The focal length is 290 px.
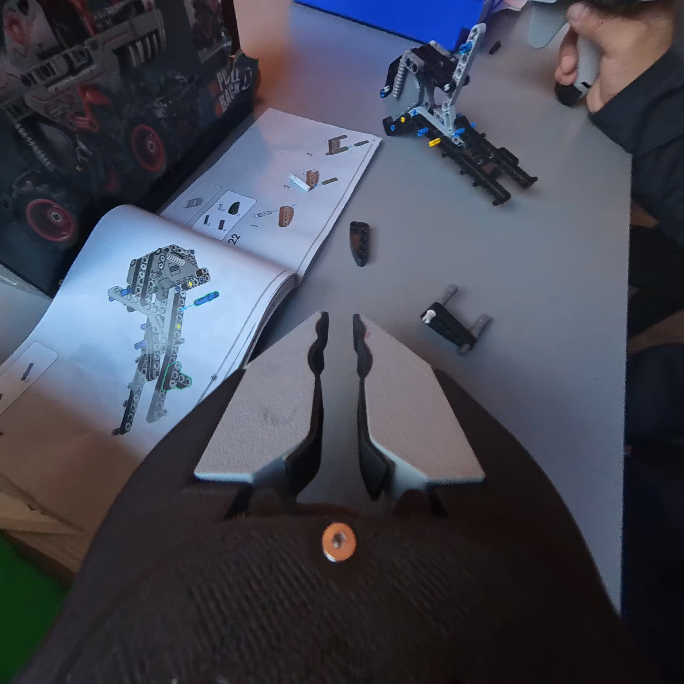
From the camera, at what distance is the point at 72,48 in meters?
0.150

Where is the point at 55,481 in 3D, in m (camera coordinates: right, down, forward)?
(-0.147, 0.071, 0.147)

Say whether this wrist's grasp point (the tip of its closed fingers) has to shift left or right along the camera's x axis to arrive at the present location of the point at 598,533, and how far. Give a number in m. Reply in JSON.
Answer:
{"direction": "right", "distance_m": 0.139}

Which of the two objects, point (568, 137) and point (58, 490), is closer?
point (58, 490)

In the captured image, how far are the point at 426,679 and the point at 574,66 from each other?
510mm

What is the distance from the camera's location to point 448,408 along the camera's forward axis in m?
0.081

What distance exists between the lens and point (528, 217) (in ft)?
0.850

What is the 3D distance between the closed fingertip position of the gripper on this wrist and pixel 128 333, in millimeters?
130

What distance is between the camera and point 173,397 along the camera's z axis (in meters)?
0.162

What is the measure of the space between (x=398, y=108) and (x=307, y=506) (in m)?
0.351

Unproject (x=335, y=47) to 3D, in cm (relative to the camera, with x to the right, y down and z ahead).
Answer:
(-0.9, -38.6, 37.7)

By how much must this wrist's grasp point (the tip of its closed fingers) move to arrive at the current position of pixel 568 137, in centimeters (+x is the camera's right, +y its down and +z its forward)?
(25.2, -21.3, 16.7)

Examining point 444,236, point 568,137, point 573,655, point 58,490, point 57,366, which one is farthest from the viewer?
point 568,137

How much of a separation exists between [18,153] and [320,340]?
0.184 m

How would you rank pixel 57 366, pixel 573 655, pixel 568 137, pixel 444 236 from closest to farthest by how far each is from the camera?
1. pixel 573 655
2. pixel 57 366
3. pixel 444 236
4. pixel 568 137

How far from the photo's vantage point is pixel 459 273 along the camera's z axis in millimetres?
227

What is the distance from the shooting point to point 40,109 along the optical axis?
146mm

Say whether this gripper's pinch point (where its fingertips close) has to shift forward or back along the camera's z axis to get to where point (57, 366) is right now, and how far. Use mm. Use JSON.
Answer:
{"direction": "forward", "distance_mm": 19}

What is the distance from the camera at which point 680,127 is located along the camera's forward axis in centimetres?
28.9

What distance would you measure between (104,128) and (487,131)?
1.149 feet

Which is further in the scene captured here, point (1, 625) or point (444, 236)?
point (444, 236)

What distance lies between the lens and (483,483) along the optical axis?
0.063 meters

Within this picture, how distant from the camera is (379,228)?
9.54 inches

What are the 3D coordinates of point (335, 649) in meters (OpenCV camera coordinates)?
(-0.001, 0.042, 0.039)

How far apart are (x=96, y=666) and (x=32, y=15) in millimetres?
243

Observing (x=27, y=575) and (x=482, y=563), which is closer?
(x=482, y=563)

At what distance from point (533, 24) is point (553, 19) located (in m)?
0.017
